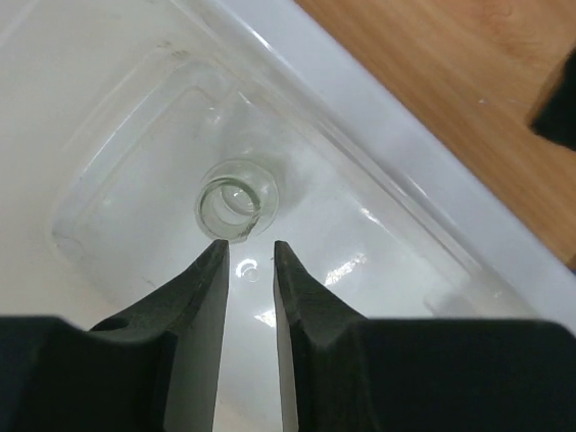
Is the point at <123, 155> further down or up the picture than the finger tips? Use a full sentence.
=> In the picture, the point at <123, 155> appears further up.
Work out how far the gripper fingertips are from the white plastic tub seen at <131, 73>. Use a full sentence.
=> From the end effector fingertips to the white plastic tub seen at <131, 73> it is 16.6 cm.
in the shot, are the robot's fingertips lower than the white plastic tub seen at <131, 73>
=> Yes.
